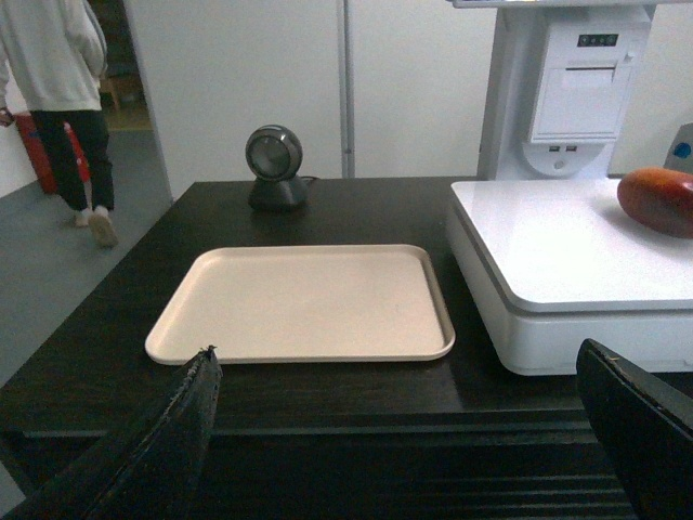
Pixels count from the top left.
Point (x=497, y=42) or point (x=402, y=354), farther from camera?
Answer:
point (x=497, y=42)
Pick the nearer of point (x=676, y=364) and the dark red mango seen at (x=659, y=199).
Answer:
point (x=676, y=364)
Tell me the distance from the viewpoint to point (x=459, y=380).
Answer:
0.388 meters
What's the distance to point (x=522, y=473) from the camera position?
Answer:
0.379 meters
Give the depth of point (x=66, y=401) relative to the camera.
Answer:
0.379 meters
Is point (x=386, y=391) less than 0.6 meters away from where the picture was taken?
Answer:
yes
